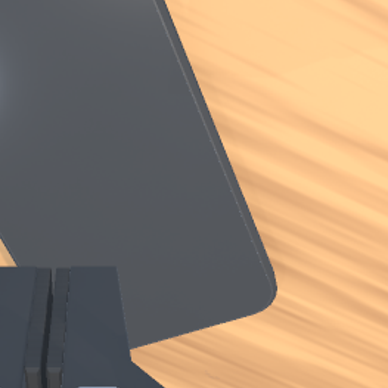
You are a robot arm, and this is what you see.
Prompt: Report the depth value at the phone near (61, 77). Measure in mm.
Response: Estimated at 181 mm.

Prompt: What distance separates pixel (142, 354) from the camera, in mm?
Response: It's 238 mm away.

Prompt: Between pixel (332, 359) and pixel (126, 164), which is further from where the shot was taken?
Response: I'd go with pixel (332, 359).

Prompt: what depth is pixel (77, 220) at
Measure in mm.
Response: The depth is 202 mm.

